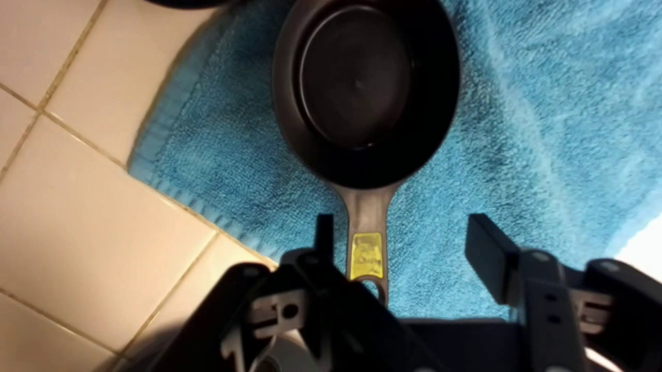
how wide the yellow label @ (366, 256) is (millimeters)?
15 mm.

